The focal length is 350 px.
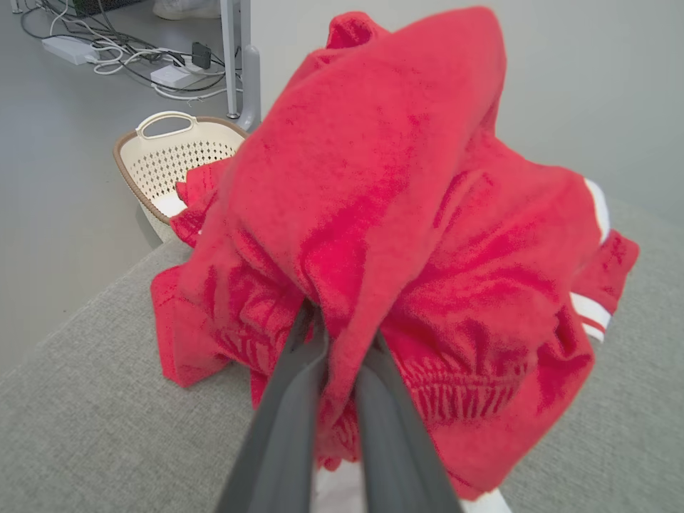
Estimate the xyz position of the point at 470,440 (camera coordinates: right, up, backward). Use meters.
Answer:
(0.045, -0.064, -0.118)

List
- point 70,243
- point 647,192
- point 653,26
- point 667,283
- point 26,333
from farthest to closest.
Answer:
1. point 70,243
2. point 647,192
3. point 26,333
4. point 653,26
5. point 667,283

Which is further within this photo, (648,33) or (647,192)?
(647,192)

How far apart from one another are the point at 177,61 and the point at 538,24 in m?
1.134

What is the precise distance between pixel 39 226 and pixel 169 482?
0.757 metres

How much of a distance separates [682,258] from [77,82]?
1.417 metres

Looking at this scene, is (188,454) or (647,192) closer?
(188,454)

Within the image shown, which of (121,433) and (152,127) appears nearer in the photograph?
(121,433)

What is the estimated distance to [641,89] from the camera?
0.494m

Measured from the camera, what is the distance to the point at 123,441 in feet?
0.448

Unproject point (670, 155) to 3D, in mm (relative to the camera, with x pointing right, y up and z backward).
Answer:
(503, 155, -518)

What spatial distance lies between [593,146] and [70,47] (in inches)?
61.24

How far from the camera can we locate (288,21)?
2.285ft

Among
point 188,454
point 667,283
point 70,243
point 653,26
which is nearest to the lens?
point 188,454

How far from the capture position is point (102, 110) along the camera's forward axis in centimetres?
95.6

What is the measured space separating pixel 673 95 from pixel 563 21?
187mm

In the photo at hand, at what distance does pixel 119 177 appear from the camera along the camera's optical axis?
2.571 feet

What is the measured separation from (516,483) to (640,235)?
24.6 centimetres

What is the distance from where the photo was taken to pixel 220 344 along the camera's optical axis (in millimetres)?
134

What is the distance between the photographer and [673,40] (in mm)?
446

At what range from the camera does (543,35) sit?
1.698ft

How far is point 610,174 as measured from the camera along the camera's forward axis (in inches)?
22.66

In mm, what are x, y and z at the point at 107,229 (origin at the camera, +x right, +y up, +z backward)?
(-459, 54, -677)
